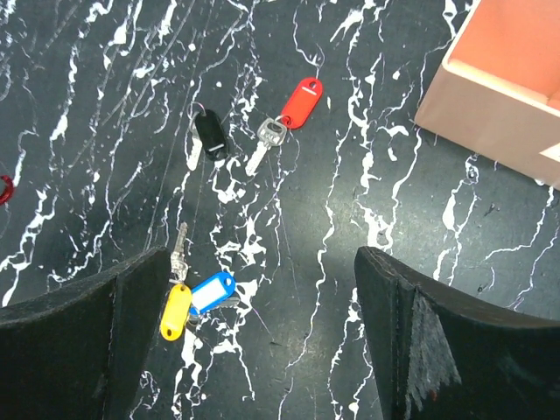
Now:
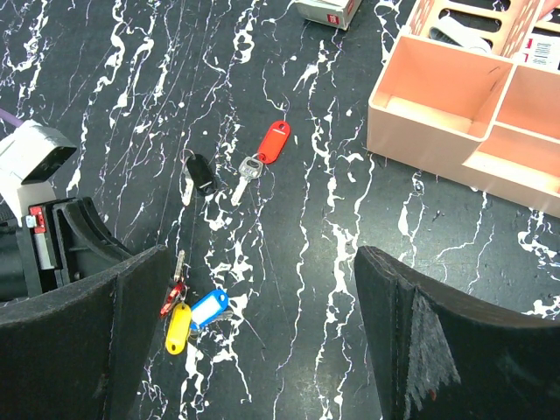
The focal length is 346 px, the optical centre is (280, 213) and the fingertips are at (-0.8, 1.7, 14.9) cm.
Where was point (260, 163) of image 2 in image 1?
[283, 128]
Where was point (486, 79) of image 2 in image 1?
out of view
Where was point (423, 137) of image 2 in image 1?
[490, 113]
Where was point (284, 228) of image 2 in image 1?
[307, 208]
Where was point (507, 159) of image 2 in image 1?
out of view
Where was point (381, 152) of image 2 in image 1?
[431, 128]
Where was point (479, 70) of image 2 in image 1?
out of view
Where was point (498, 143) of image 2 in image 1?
out of view
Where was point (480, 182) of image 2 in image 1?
[549, 174]
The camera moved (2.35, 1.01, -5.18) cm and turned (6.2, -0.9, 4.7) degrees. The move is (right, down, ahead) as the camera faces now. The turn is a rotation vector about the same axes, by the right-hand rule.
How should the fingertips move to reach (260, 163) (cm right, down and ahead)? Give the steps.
In image 1: (283, 128)
Lens distortion: small
Corrected for the turn = (283, 128) rotated by (-6.2, 0.9, -4.7) degrees = (283, 167)
Parallax in x = 283 − 260 = 23 px
Pixels from centre = 283 − 280 = 3 px
Depth = (focal length × move right − pixels from centre × move ahead) ÷ parallax = (346 × 2.35 − 3 × (-5.18)) ÷ 23 = (813.1 − (-15.54)) ÷ 23 = 828.64 ÷ 23 = 36.0 cm
Right of the camera = (x − centre x) × depth ÷ focal length = (260 − 280) × 36.0 ÷ 346 = -2.1 cm
Down from the camera = (y − centre y) × depth ÷ focal length = (163 − 213) × 36.0 ÷ 346 = -5.2 cm
Offset = (right, down, depth) − fingertips = (-2.1, -5.2, 36.0) − (-0.8, 1.7, 14.9) = (-1.3, -6.9, 21.1) cm
If I closed now, would that point be between the fingertips? no
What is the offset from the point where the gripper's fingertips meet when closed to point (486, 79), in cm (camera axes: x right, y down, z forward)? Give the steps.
In image 1: out of view, so can't triangulate
Depth ≈ 25.9 cm
Right of the camera ≈ 15.7 cm
Down from the camera ≈ -10.2 cm
Offset = (right, down, depth) − fingertips = (15.7, -10.2, 25.9) − (-0.8, 1.7, 14.9) = (16.5, -11.9, 11.0) cm
If I closed now, would that point be between the fingertips? no
